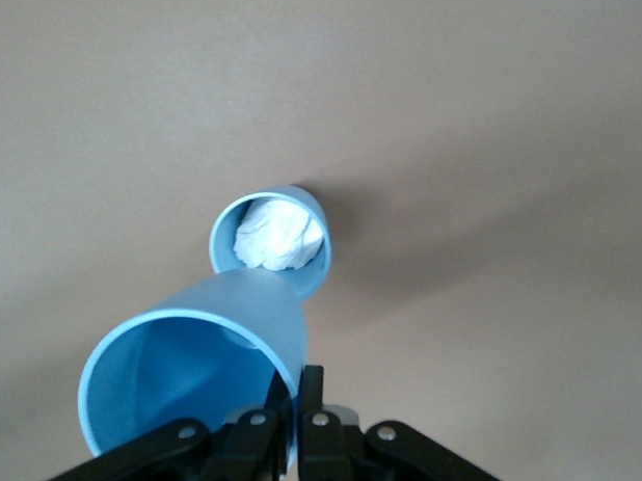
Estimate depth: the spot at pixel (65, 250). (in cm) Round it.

39

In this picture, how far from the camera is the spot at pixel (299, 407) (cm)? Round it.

13

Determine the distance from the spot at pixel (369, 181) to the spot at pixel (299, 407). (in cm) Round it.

25

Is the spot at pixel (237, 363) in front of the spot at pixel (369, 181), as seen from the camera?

yes

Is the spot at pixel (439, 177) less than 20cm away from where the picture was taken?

no

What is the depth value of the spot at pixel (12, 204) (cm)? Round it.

38

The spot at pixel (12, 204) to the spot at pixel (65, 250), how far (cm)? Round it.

6

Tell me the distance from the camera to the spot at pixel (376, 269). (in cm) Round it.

38

